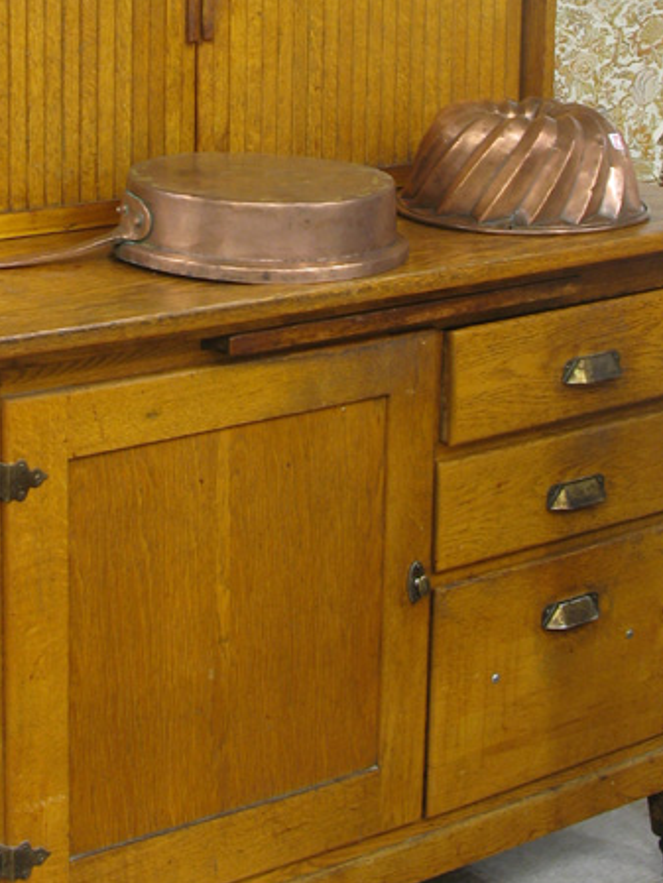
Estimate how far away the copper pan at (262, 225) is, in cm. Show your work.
Edges: (121, 218), (397, 218)
Real span ~ 33.7 cm
Apparent span = 397 - 121 = 276 px
Focal length ~ 2040 px
Depth = focal length * real span / apparent span = 2040 * 33.7 / 276 = 249.1 cm
